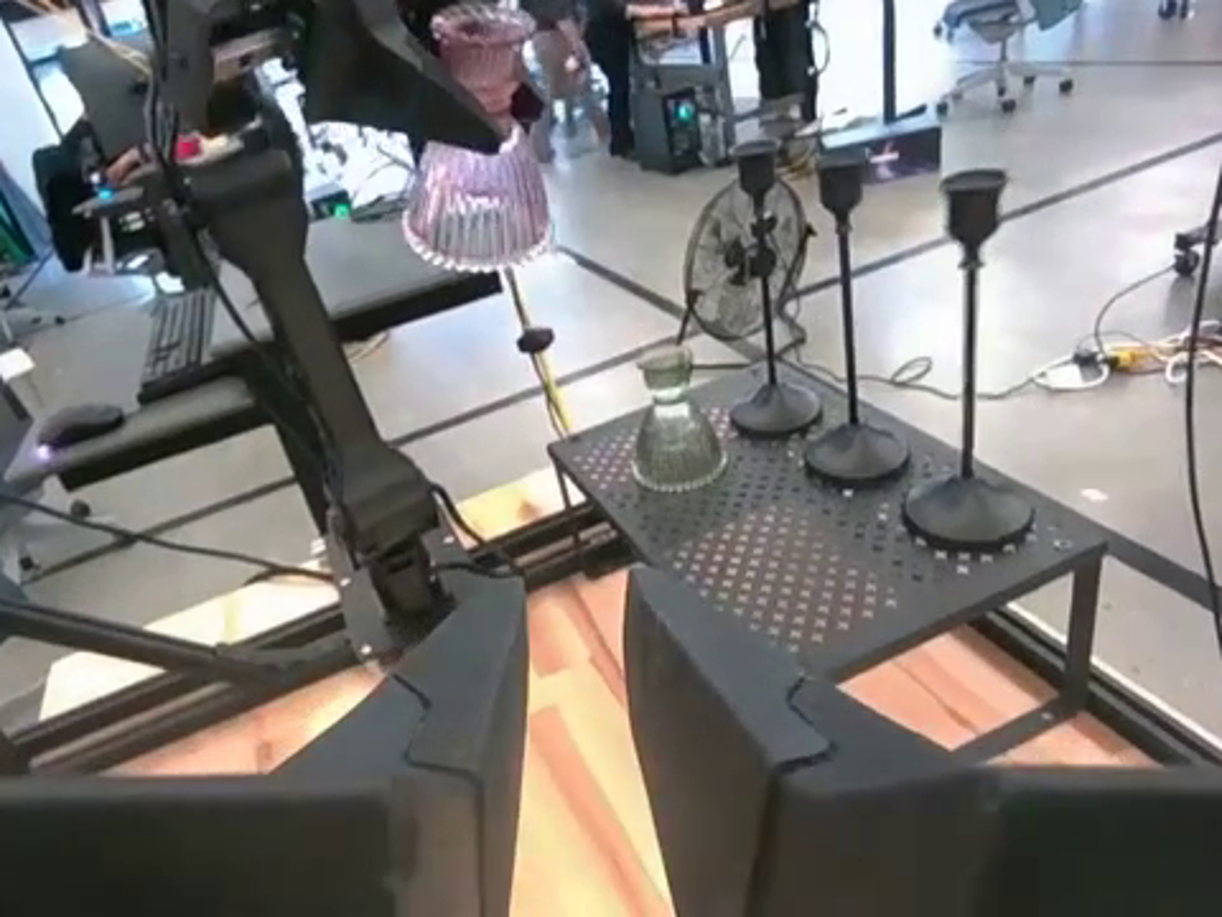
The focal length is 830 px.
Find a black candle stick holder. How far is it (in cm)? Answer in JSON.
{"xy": [971, 513], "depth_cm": 48.0}
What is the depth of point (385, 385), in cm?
335.2
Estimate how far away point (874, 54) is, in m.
4.66
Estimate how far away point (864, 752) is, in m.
0.06
